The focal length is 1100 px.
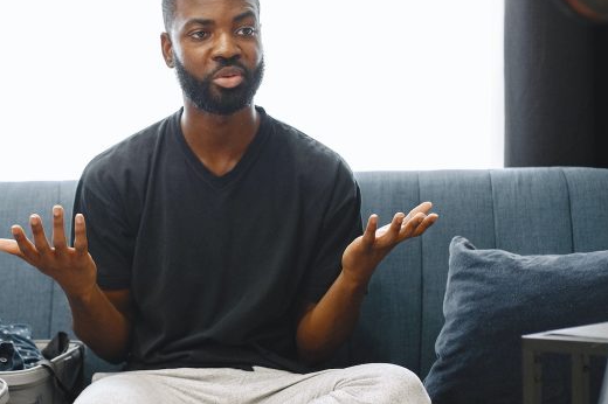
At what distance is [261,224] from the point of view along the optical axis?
7.10ft

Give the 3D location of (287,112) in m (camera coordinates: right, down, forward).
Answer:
(-0.04, -0.23, 2.83)

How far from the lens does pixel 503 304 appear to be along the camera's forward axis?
209 cm

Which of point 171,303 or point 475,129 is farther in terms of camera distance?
point 475,129

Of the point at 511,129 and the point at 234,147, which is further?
the point at 511,129

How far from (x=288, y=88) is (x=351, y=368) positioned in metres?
1.02

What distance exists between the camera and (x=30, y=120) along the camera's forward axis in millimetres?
2895

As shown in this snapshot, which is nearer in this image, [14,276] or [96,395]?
[96,395]

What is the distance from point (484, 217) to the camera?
7.79ft

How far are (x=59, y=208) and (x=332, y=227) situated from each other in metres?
0.63

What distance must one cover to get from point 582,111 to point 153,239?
43.0 inches

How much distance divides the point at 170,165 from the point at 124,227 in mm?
157

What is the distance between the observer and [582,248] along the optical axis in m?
2.35

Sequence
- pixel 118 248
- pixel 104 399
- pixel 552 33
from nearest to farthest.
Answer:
pixel 104 399, pixel 118 248, pixel 552 33

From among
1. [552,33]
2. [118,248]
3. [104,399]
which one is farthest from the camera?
[552,33]

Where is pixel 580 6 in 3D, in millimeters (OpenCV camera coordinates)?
(232, -165, 934)

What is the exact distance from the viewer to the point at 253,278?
2.14 metres

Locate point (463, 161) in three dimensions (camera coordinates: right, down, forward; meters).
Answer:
(0.40, -0.10, 2.81)

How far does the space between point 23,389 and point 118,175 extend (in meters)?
0.45

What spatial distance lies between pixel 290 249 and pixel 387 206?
0.34m

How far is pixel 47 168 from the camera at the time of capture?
9.50 feet

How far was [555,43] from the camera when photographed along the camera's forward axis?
2.60 meters

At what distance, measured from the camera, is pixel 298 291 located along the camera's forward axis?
2176mm
